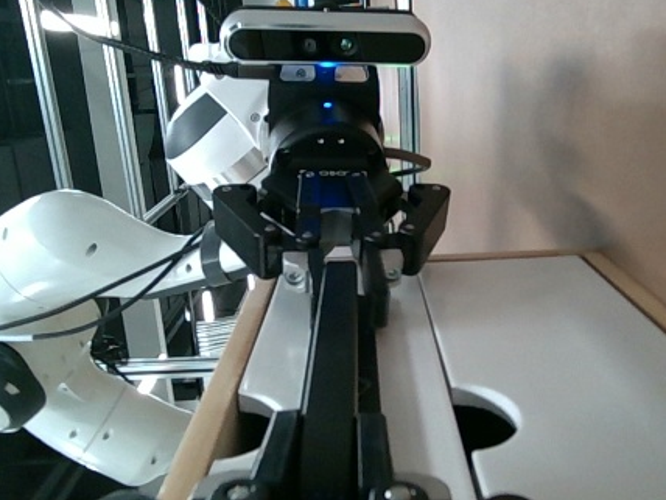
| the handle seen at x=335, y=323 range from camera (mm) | 201 |
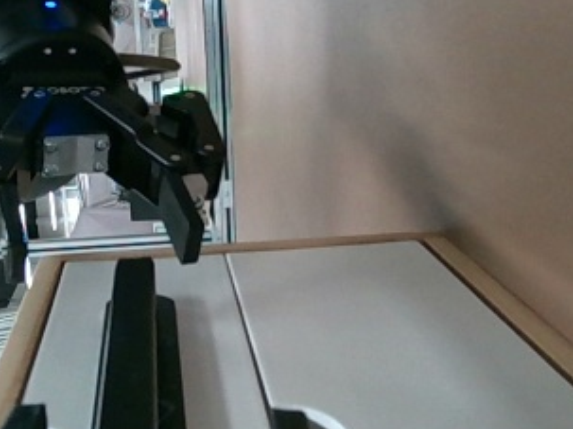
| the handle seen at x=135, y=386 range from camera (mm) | 201 |
